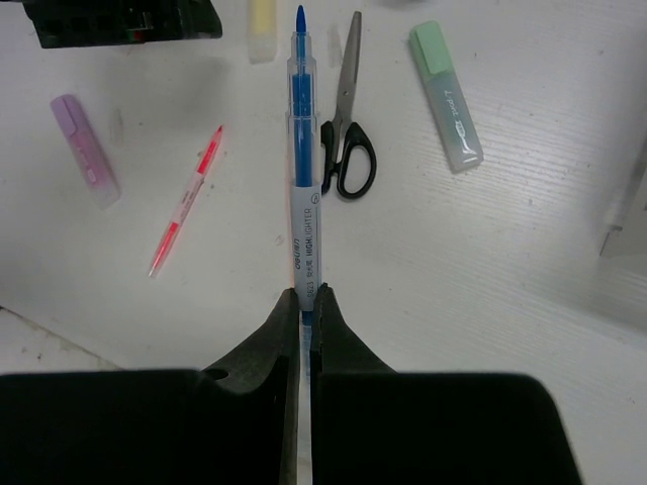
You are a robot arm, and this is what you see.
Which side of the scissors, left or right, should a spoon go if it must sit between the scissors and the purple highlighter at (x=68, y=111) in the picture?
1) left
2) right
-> 1
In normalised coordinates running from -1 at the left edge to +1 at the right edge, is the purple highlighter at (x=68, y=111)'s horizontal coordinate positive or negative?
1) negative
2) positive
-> 1
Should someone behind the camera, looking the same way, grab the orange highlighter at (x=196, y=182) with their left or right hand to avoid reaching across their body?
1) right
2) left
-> 2
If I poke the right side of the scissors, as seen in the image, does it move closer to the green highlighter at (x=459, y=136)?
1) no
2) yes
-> 1
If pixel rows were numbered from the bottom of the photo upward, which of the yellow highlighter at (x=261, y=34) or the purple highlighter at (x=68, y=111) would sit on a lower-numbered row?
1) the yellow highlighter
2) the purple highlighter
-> 2
